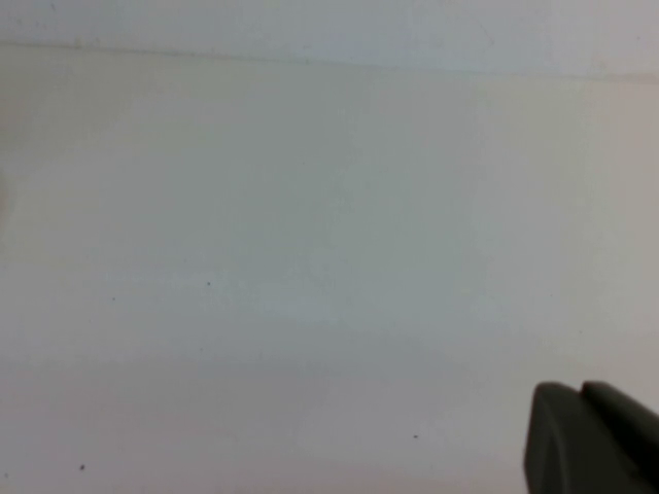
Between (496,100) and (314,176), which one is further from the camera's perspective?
(496,100)

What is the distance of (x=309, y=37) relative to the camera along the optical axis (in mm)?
511

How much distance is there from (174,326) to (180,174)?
0.417ft

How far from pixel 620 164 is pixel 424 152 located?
14.5 cm

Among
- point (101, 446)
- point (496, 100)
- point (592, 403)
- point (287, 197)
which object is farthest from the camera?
point (496, 100)

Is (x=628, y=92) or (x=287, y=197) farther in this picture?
(x=628, y=92)

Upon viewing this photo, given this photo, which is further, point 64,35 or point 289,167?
point 64,35

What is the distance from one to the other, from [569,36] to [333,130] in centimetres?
22.0

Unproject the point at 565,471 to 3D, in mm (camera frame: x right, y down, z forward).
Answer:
(34, 30, 89)

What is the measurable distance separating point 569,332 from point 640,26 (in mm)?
311

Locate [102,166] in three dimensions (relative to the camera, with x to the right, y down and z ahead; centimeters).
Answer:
(-14.0, -5.9, 39.1)

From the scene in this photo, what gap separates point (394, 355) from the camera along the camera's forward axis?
0.300m

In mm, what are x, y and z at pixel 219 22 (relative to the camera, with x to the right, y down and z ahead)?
(-86, -190, 501)

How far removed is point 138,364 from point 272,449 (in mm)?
73

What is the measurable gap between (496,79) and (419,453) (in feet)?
1.217

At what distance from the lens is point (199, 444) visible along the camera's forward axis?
25.5 cm

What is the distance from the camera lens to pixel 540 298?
1.118 feet

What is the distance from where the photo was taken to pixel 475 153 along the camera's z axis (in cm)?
44.4

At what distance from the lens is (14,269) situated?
31.8 cm

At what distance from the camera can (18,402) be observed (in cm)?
26.2

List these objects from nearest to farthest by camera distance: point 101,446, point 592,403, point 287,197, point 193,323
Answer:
1. point 592,403
2. point 101,446
3. point 193,323
4. point 287,197

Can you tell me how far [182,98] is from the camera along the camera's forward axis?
1.519ft

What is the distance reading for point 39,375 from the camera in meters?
0.272
